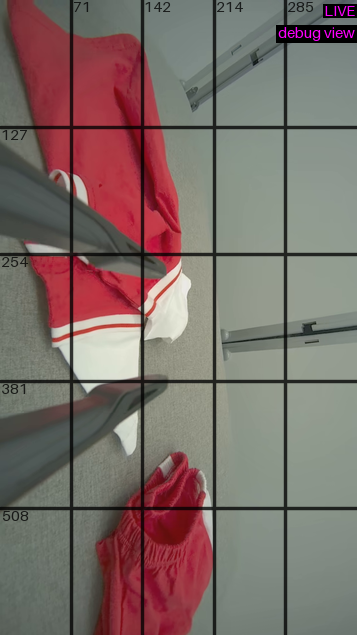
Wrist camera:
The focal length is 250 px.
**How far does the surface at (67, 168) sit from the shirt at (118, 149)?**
I'd say 94 mm.

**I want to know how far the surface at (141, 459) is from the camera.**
I'd say 251 mm.

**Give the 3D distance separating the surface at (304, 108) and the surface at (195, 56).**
~412 mm

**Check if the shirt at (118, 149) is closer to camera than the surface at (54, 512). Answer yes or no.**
No.

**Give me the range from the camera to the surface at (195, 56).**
I'd say 793 mm.

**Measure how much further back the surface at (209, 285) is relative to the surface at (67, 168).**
About 237 mm.

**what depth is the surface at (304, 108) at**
It's about 757 mm away.

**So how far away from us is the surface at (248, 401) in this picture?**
Approximately 758 mm.

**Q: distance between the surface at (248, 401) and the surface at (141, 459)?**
About 578 mm.

